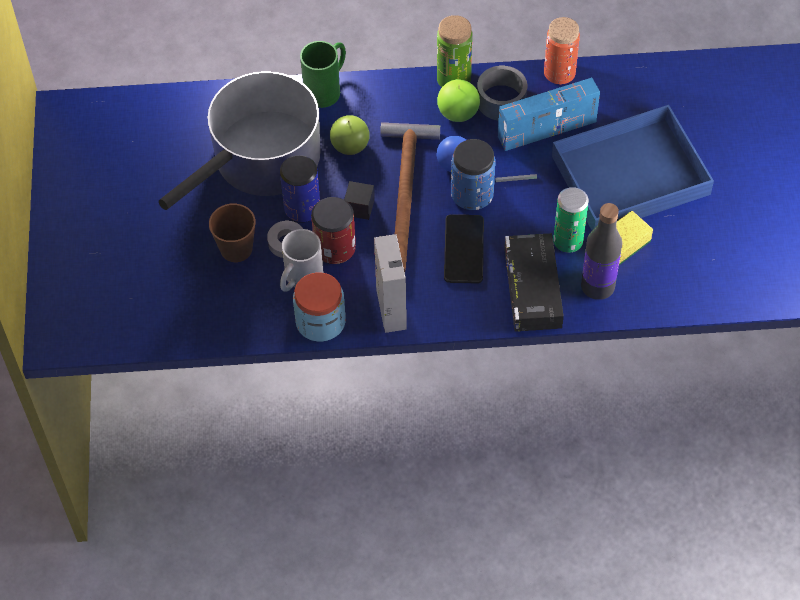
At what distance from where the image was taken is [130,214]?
3234mm

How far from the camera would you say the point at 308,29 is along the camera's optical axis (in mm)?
4354

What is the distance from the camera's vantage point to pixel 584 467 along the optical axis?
3718mm

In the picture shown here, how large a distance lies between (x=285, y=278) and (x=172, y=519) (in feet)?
2.67

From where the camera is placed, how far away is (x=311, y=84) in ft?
10.84

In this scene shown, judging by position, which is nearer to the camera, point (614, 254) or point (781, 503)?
point (614, 254)

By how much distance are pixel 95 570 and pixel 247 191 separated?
0.90 meters

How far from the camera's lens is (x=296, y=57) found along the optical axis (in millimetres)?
4308

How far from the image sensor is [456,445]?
3749mm

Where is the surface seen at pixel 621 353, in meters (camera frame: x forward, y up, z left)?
(3.862, -0.116, -0.480)

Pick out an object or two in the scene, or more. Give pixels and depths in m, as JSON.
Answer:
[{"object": "mug", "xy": [300, 257], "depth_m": 3.174}, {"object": "hammer", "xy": [407, 173], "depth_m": 3.243}]

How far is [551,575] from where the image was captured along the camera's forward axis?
11.785 feet

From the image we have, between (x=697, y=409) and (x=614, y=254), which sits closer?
(x=614, y=254)

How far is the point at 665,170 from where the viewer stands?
326.7 centimetres

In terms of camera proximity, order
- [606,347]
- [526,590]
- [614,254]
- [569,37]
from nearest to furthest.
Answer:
[614,254] → [569,37] → [526,590] → [606,347]

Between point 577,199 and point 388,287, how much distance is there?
374 millimetres

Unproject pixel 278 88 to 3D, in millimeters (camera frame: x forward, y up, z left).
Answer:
(3289, 390, 224)

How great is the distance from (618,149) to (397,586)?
990 millimetres
